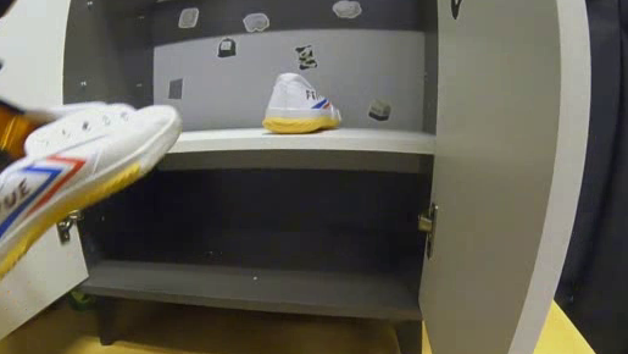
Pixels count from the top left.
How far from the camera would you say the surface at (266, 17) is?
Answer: 64.8cm.
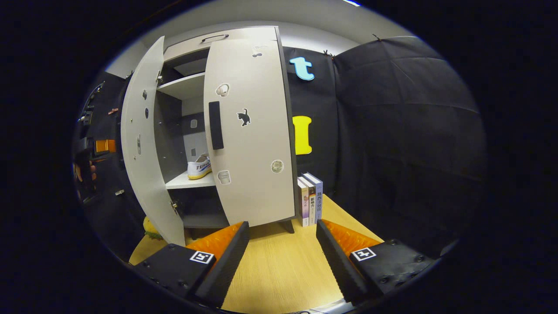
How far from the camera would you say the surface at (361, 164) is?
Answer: 88.3cm.
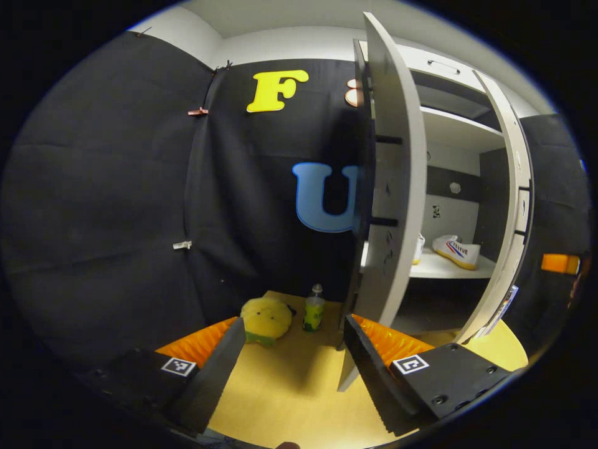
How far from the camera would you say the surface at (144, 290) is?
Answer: 54.8cm.
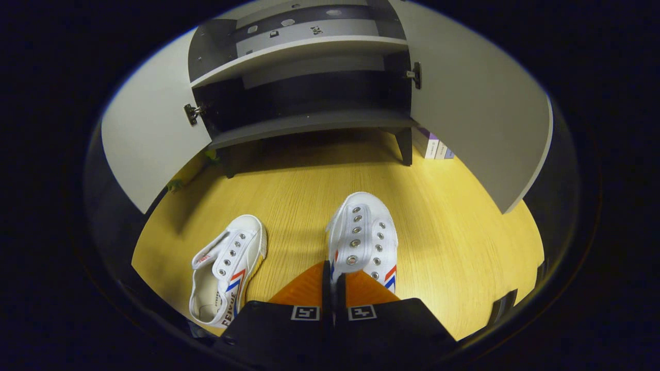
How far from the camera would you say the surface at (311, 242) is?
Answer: 24.5cm.
